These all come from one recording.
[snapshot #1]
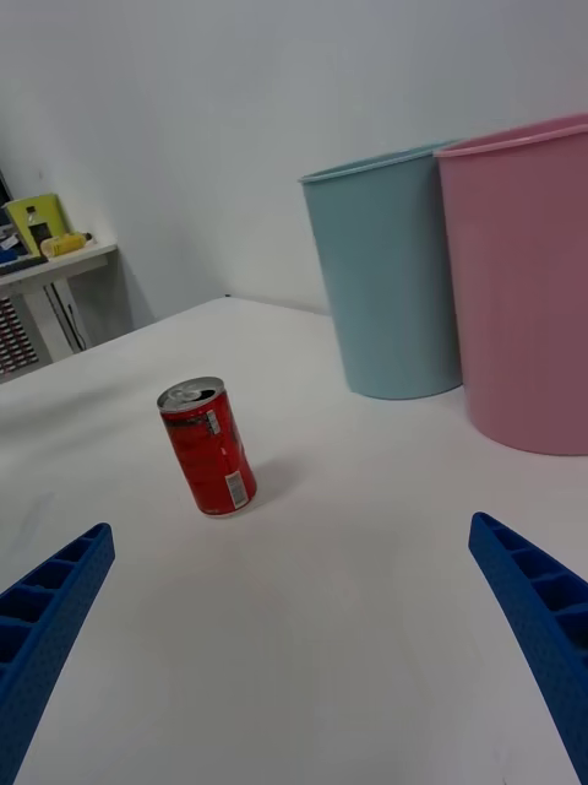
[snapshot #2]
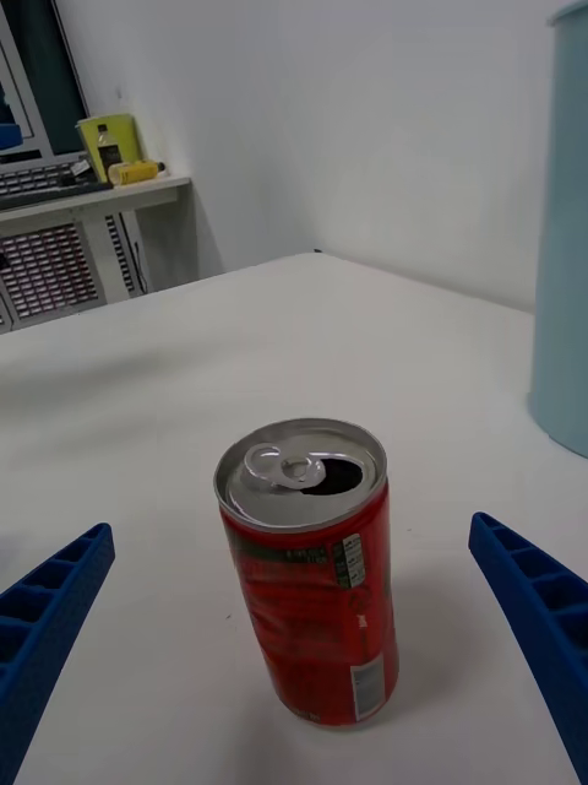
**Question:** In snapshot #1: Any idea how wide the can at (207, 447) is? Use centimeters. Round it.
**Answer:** 5

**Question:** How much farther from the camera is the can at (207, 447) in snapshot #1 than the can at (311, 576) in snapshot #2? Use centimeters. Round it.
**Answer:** 22

